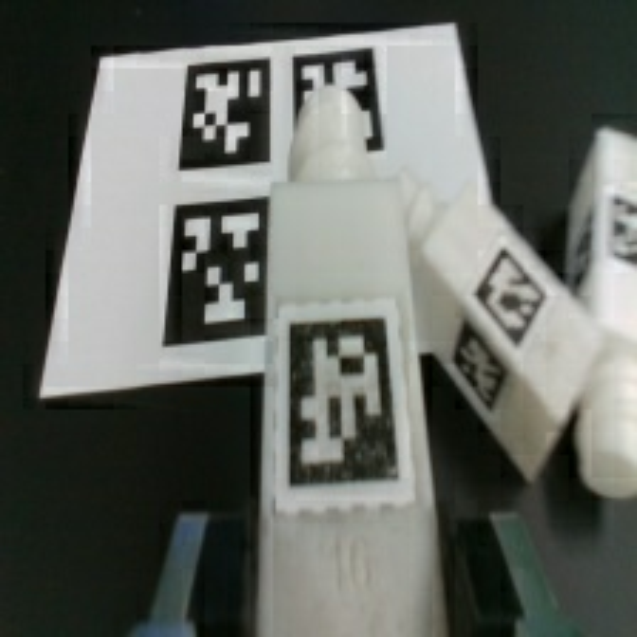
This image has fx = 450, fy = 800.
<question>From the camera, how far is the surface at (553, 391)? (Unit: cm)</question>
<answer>16.0</answer>
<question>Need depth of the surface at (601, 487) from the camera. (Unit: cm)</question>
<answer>17.2</answer>
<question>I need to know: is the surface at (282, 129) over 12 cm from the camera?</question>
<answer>Yes.</answer>
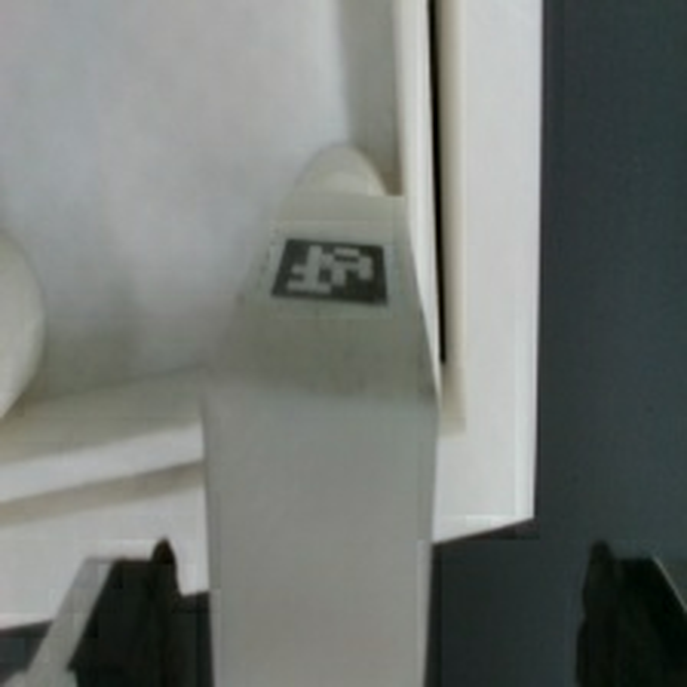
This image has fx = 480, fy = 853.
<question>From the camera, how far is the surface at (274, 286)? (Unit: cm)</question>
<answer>8.5</answer>
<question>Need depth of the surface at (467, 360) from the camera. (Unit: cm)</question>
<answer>13.9</answer>
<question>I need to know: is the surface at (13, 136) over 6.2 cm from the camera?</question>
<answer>Yes.</answer>
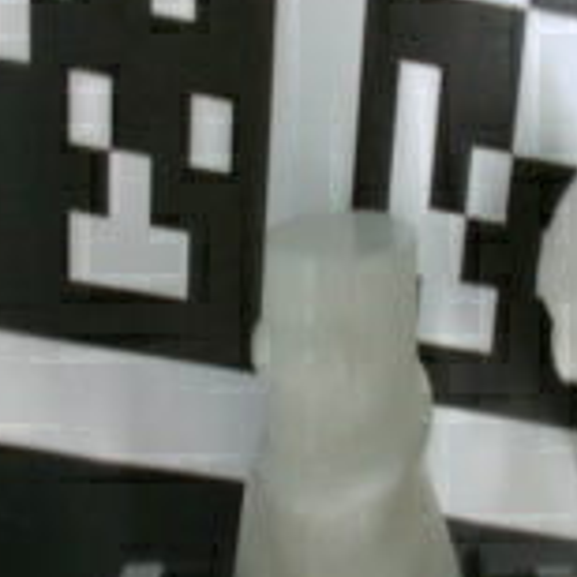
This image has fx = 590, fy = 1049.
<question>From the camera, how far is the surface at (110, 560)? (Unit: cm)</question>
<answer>10.2</answer>
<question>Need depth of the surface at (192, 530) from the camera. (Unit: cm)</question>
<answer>10.1</answer>
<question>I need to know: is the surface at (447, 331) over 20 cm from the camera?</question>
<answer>No.</answer>
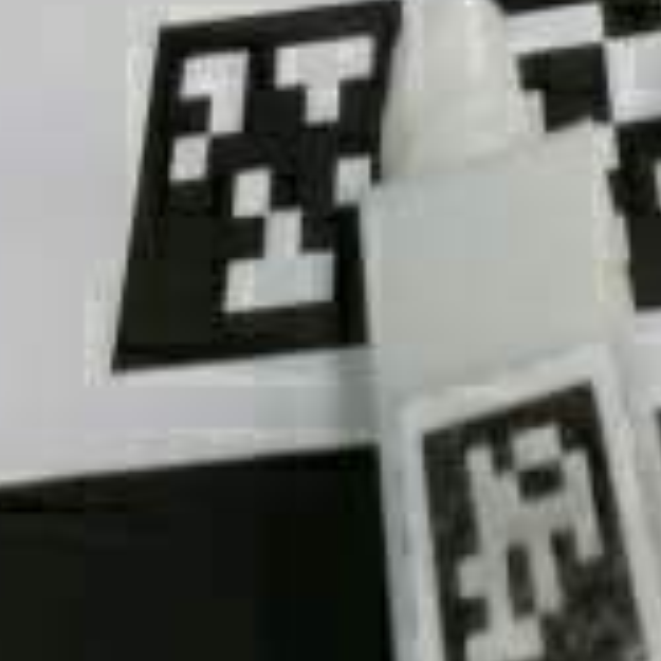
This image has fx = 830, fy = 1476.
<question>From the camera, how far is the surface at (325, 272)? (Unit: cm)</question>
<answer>14.2</answer>
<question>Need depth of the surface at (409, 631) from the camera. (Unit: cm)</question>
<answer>8.2</answer>
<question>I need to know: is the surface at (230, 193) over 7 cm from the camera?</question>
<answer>Yes.</answer>
